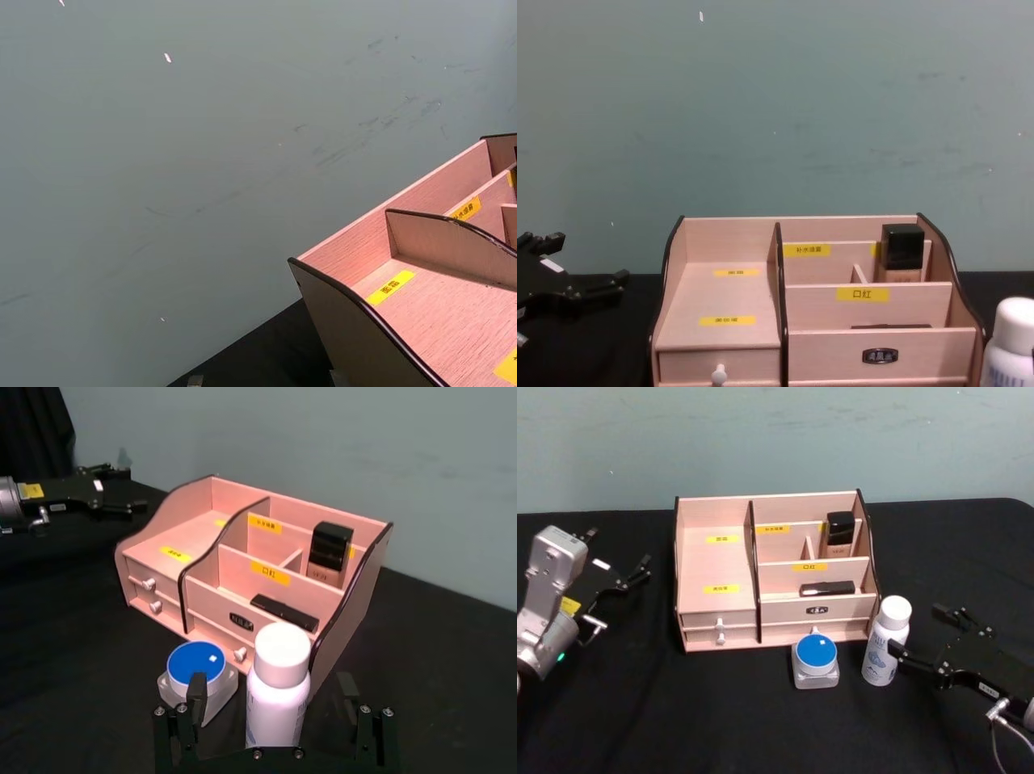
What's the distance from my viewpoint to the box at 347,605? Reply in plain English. It's roughly 0.304 m from the lens.
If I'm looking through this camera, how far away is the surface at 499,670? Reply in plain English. Somewhere near 0.363 m.
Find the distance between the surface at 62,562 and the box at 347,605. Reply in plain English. About 0.465 m.
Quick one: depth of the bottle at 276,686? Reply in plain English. About 0.198 m.
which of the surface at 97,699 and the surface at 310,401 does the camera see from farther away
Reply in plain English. The surface at 310,401 is more distant.
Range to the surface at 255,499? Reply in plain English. 0.452 m.
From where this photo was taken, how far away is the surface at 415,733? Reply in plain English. About 0.299 m from the camera.
